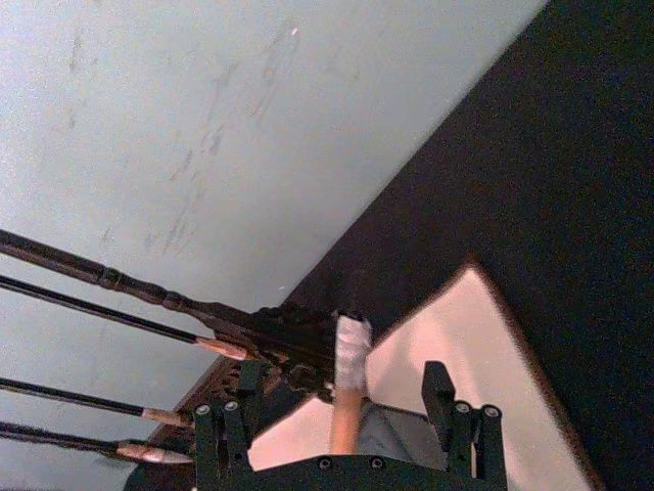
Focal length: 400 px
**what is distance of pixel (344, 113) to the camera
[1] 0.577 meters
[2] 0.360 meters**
2

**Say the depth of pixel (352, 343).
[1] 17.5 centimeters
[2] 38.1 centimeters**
1

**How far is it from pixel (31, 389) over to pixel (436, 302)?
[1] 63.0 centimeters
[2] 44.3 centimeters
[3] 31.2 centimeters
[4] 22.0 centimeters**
3

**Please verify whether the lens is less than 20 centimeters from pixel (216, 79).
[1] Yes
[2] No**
2

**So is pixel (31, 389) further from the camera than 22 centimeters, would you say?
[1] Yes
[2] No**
1

